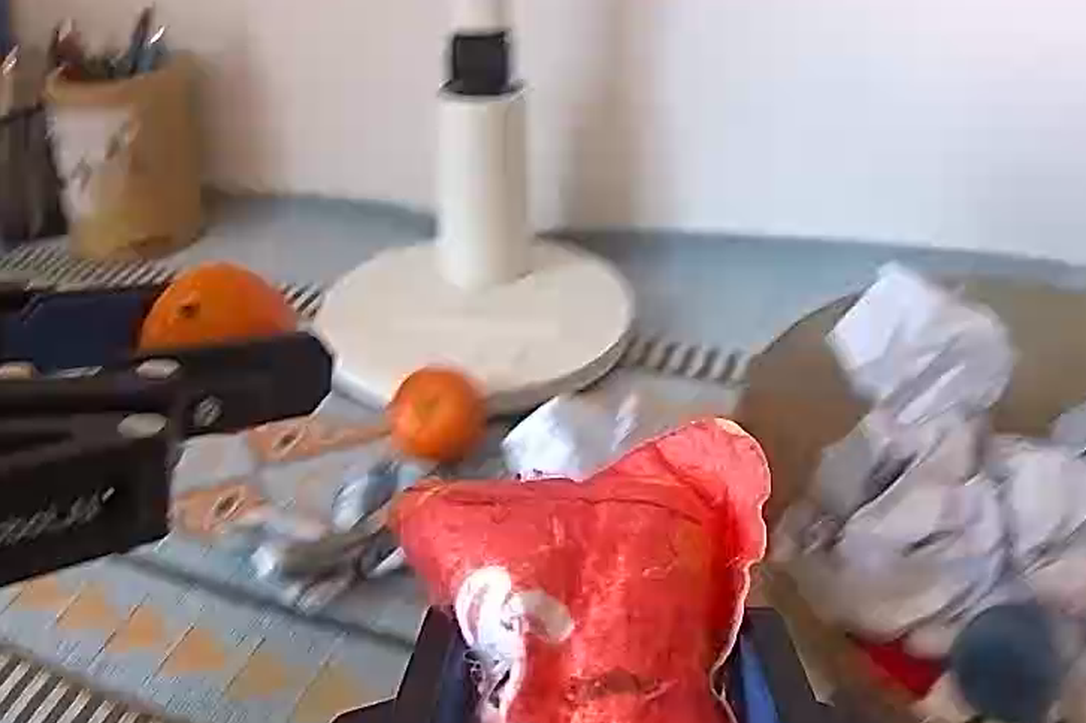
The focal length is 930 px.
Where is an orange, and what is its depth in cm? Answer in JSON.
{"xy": [436, 407], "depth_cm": 36.4}
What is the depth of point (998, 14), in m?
0.405
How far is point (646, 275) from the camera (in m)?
0.514
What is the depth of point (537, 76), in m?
0.493
